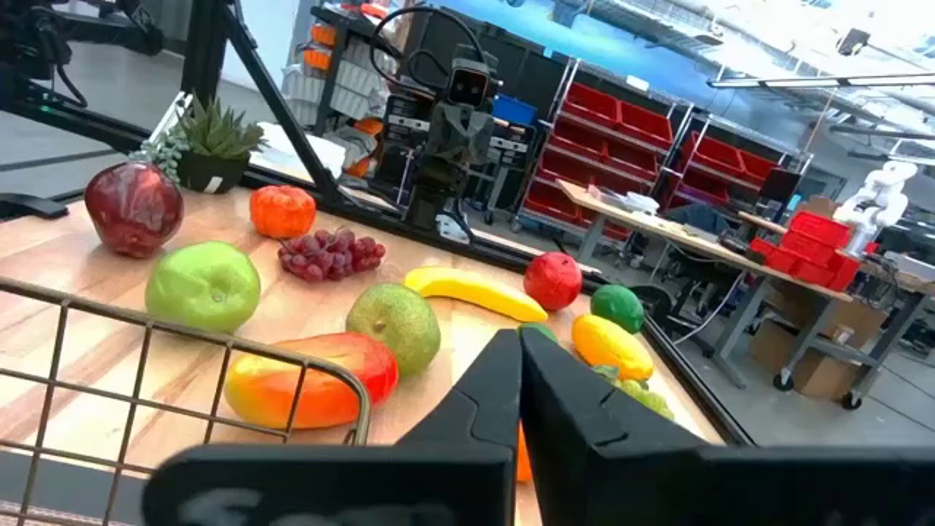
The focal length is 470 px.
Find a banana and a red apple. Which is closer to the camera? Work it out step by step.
Banana: pixel (446, 282), depth ≈ 57.4 cm
Red apple: pixel (135, 205), depth ≈ 41.0 cm
Compare the depths: 41.0 < 57.4
Answer: red apple
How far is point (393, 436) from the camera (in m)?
0.336
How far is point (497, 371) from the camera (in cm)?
8.1
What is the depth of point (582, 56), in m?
4.696
